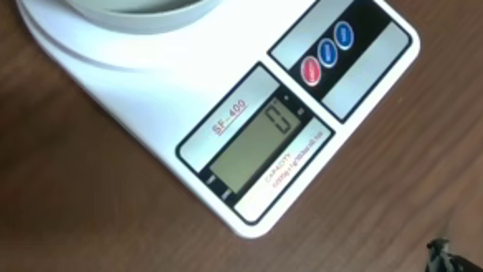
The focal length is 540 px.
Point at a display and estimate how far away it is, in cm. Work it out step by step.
Position in the image: (273, 126)
Endpoints: (223, 180), (288, 109)
Span in the image = √((288 - 223)² + (180 - 109)²) = 96 px
True span ≈ 5.1 cm
Depth = focal length × true span / span in the image = 540 × 5.1 / 96 = 28.7 cm
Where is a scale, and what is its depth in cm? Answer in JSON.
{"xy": [243, 92], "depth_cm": 28.3}
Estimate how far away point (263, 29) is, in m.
0.293
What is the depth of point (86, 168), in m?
0.288
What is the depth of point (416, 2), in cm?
32.6
